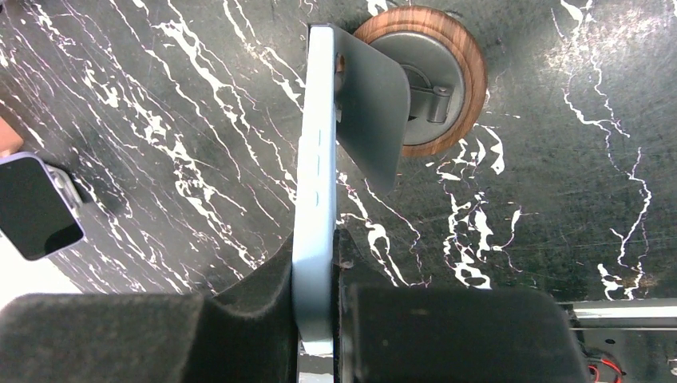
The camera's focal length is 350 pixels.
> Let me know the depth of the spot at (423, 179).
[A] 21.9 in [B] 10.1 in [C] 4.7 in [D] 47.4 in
[B] 10.1 in
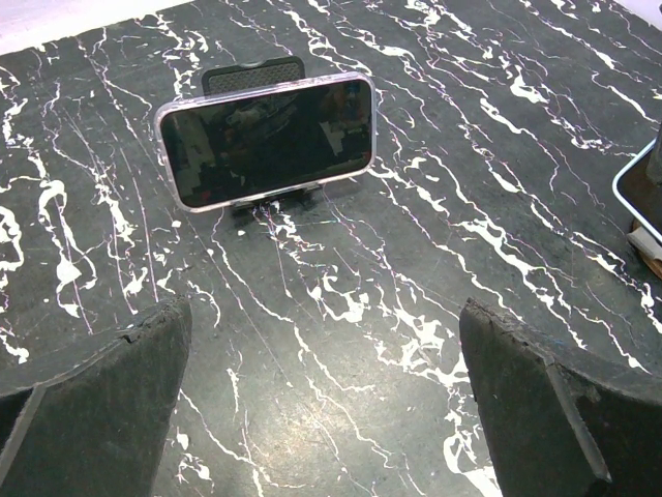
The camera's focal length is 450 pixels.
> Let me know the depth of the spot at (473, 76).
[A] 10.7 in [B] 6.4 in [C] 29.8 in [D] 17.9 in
[D] 17.9 in
